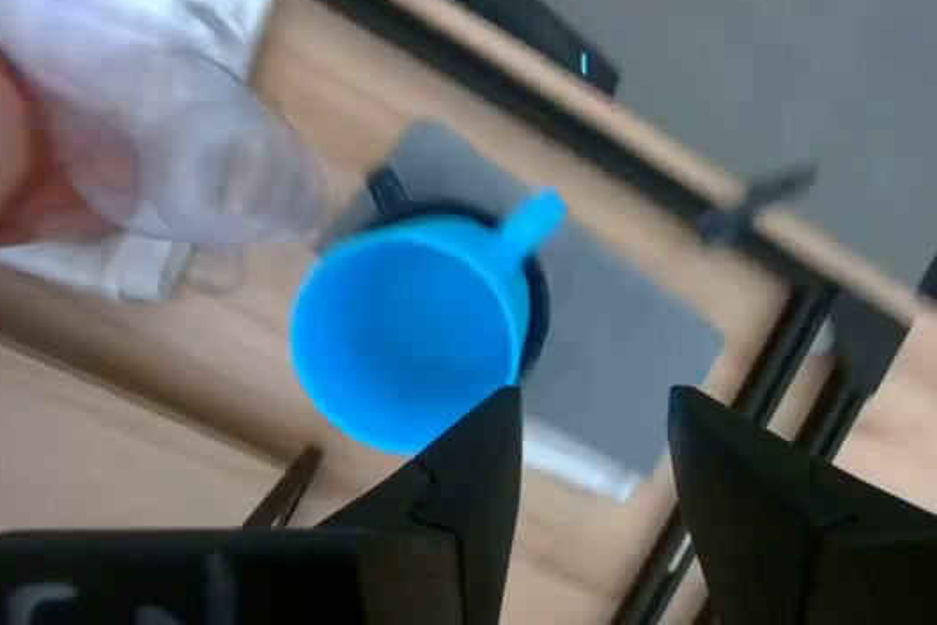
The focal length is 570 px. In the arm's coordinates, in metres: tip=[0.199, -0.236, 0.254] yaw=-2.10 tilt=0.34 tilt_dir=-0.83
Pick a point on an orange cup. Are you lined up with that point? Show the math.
Orange cup: at (25, 156)
Going straight down, the gripper lands at: (535, 335)
Offset right in the picture ≈ -0.188 m
Offset up in the picture ≈ 0.070 m
Picture right, in the arm's axes = (cos(yaw), sin(yaw)) = (cos(-2.10), sin(-2.10)) = (-0.505, -0.863)
Picture up, in the arm's axes = (-sin(yaw), cos(yaw)) = (0.863, -0.505)
Move = offset right × picture right + offset up × picture up = -0.188 × (-0.505, -0.863) + 0.070 × (0.863, -0.505) = (0.155, 0.127) m
Target = tip + move = (0.199, -0.236) + (0.155, 0.127) = (0.354, -0.109) m
Length of the move = √(0.155² + 0.127²) = 0.200 m
Lined up (within 0.02 m)? 0.200 ≥ 0.02, so no
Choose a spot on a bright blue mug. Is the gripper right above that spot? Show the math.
Bright blue mug: at (410, 328)
Going straight down, the gripper lands at: (535, 335)
Offset right in the picture ≈ -0.054 m
Offset up in the picture ≈ 0.007 m
Picture right, in the arm's axes = (cos(yaw), sin(yaw)) = (cos(-2.10), sin(-2.10)) = (-0.505, -0.863)
Picture up, in the arm's axes = (-sin(yaw), cos(yaw)) = (0.863, -0.505)
Move = offset right × picture right + offset up × picture up = -0.054 × (-0.505, -0.863) + 0.007 × (0.863, -0.505) = (0.033, 0.043) m
Target = tip + move = (0.199, -0.236) + (0.033, 0.043) = (0.232, -0.193) m
Length of the move = √(0.033² + 0.043²) = 0.054 m
Lined up (within 0.02 m)? 0.054 ≥ 0.02, so no
